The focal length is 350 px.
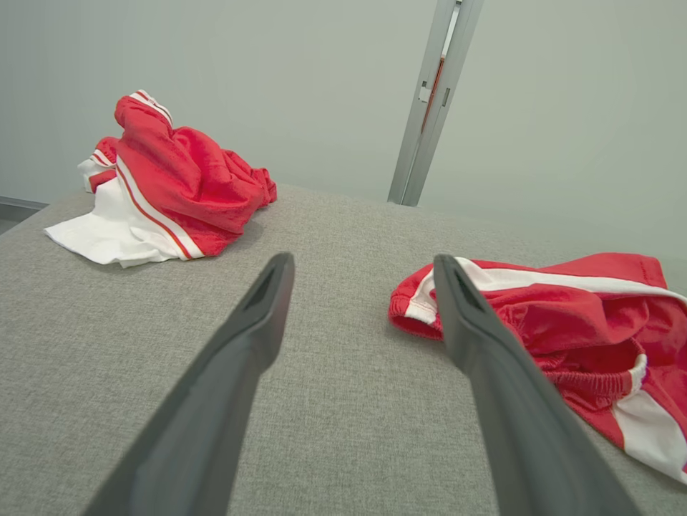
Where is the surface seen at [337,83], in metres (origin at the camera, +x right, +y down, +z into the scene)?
(-0.011, -0.345, 0.680)

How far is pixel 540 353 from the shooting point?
0.25m

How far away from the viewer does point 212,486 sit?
5.9 centimetres

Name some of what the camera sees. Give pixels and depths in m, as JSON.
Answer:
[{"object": "garment", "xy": [610, 336], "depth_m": 0.222}]

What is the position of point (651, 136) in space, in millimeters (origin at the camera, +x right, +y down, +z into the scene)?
(659, -259, 702)

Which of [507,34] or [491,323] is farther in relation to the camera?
[507,34]

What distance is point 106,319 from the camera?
0.24 meters

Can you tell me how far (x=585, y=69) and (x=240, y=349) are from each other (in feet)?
2.77

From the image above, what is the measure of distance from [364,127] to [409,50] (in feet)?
0.54

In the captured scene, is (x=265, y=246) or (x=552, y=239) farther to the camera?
(x=552, y=239)

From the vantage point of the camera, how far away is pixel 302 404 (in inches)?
8.27

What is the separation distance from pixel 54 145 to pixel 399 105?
759 mm

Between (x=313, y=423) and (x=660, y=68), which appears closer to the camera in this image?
(x=313, y=423)

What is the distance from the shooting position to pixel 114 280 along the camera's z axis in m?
0.27

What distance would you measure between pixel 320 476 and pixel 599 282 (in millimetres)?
229

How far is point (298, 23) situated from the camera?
0.63 m

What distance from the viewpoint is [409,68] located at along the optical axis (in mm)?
661

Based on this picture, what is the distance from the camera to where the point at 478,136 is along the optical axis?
72.3 cm
